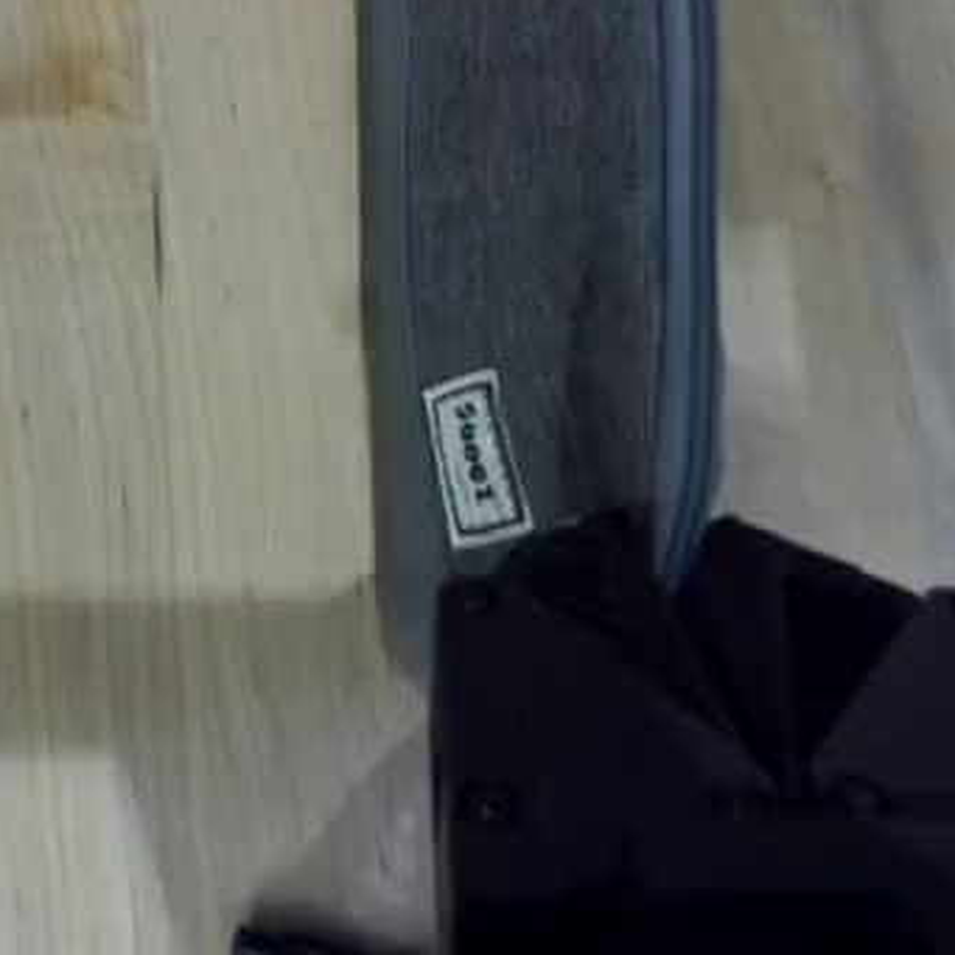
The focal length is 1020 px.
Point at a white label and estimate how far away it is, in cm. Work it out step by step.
Pixel: (471, 457)
Endpoints: (453, 379), (493, 542)
Apparent span = √((493 − 453)² + (542 − 379)²) = 168 px
True span ≈ 3.8 cm
Depth = focal length × true span ÷ apparent span = 1020 × 3.8 ÷ 168 = 23.1 cm
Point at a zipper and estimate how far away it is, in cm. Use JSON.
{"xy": [693, 228], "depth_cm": 20.3}
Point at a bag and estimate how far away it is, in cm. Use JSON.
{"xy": [536, 256], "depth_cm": 22.3}
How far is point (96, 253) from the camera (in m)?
0.259
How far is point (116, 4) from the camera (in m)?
0.276
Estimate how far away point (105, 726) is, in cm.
23.4
